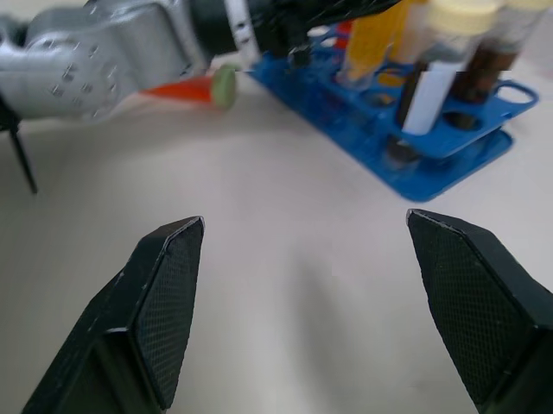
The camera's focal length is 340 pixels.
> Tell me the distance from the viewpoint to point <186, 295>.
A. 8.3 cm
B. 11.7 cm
A
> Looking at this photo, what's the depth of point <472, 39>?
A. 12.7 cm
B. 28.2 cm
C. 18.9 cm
C
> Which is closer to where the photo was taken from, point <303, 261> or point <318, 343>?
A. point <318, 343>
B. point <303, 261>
A
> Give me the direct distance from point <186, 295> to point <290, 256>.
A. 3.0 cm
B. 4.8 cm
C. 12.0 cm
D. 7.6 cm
C
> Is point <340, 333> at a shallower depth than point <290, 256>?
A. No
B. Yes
B
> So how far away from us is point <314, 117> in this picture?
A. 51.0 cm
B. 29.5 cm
B
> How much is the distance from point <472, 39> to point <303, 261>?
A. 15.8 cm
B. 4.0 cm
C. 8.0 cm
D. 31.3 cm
A
